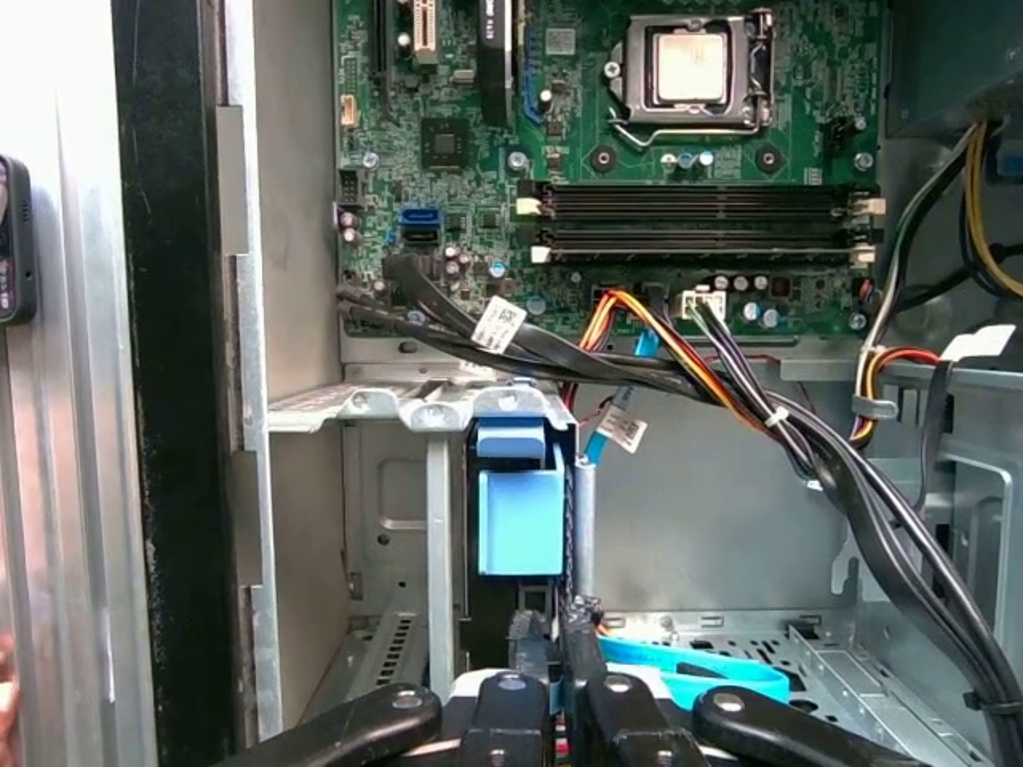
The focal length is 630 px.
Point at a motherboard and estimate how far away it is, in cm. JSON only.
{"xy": [560, 152], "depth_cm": 28.3}
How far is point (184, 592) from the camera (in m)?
0.139
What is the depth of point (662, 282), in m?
0.282
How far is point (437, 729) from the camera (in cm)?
10.1
